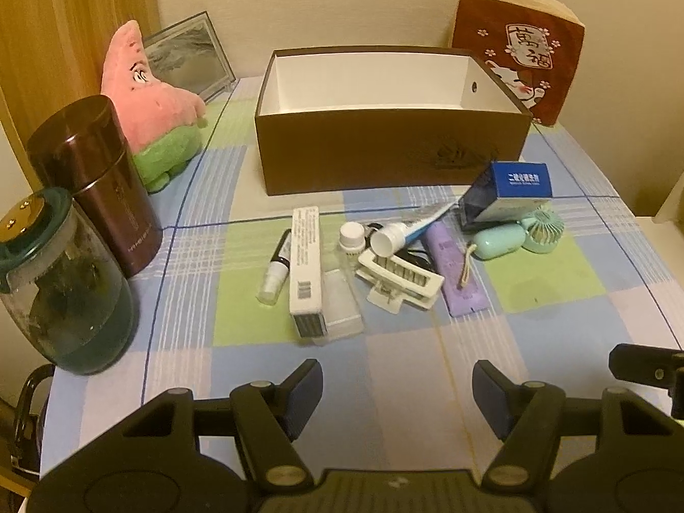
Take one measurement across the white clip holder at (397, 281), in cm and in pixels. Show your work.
Actual size ~ 8.5 cm
Opposite edges: (357, 269), (435, 302)
Size in the image = sqrt((435 - 357)**2 + (302 - 269)**2) = 85 px
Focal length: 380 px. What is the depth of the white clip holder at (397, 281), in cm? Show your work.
Distance from the camera = focal length * actual size / size in the image = 380 * 8.5 / 85 = 38.0 cm
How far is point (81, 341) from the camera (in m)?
0.244
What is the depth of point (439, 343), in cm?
35.6
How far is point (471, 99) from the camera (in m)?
0.607
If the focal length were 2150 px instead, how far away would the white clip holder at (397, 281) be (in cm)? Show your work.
Distance from the camera = focal length * actual size / size in the image = 2150 * 8.5 / 85 = 215.0 cm
